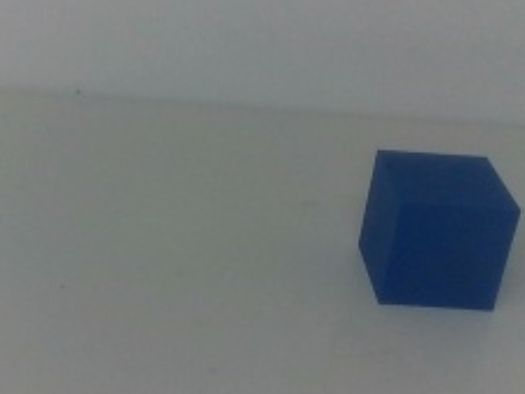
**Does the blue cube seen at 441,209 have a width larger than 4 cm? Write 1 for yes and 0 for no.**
1

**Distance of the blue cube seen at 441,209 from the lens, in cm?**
44 cm, roughly.

